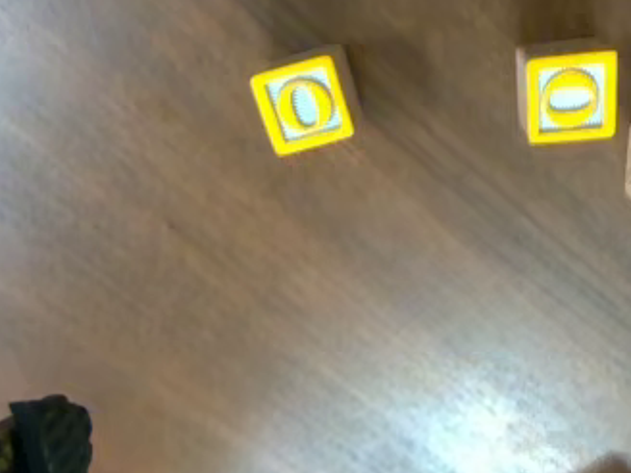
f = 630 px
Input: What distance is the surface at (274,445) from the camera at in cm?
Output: 33.4 centimeters.
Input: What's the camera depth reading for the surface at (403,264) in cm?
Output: 27.9 centimeters.
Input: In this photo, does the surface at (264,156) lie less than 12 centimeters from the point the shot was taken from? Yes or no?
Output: No.
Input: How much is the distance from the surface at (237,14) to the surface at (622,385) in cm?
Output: 24.1 centimeters.
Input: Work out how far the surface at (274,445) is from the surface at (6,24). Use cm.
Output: 23.0 centimeters.
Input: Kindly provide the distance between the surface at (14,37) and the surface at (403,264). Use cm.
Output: 18.6 centimeters.
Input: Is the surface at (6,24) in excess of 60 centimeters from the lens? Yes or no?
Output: No.
